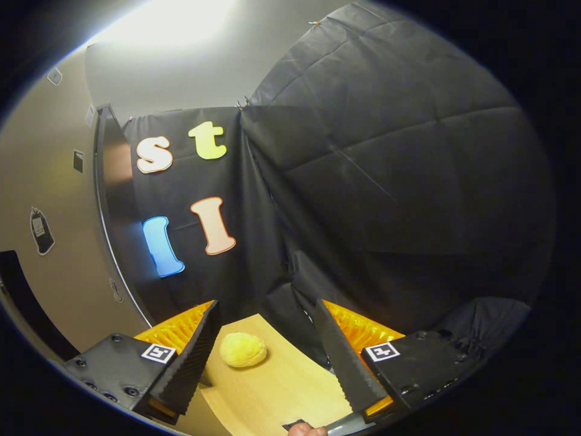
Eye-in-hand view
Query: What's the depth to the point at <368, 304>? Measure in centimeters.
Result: About 37.7 cm.
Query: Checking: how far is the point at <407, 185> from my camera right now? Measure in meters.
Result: About 0.234 m.
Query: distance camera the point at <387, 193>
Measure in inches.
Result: About 10.6 in.
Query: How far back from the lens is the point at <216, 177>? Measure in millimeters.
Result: About 556 mm.
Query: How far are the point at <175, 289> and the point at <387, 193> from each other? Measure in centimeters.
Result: About 55.5 cm.
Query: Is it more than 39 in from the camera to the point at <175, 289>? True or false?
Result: False.
